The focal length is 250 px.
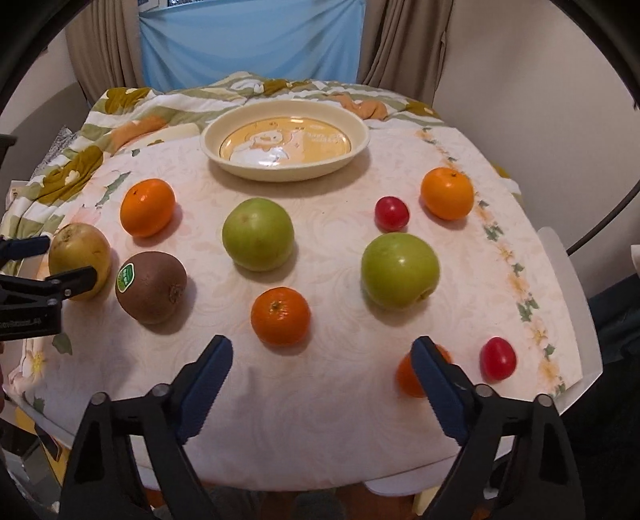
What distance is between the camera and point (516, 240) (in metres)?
0.231

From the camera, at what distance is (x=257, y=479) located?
0.106m

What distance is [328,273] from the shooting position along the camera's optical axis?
189 millimetres

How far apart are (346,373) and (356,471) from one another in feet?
0.221

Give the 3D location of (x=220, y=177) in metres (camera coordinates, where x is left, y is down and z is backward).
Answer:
(0.111, -0.106, -0.242)

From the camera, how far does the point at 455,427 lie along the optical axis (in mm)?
60

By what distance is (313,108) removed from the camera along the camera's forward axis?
0.304m

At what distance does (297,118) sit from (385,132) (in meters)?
0.149

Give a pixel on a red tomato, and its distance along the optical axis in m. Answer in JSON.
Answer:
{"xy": [497, 358], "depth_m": 0.139}

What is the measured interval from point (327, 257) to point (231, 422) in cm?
14.2

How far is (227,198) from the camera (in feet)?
0.739

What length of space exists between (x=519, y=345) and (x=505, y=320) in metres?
0.029

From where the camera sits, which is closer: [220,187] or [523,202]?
[220,187]

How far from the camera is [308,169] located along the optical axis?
8.12 inches

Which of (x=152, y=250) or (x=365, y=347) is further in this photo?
(x=152, y=250)

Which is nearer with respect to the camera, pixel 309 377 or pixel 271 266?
pixel 309 377

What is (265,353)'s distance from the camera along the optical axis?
15.3cm

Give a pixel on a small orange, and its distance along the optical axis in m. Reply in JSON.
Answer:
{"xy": [406, 378], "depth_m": 0.131}

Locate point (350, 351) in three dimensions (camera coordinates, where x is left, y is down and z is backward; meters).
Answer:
(-0.020, 0.052, -0.158)

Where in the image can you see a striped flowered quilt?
[120,116]
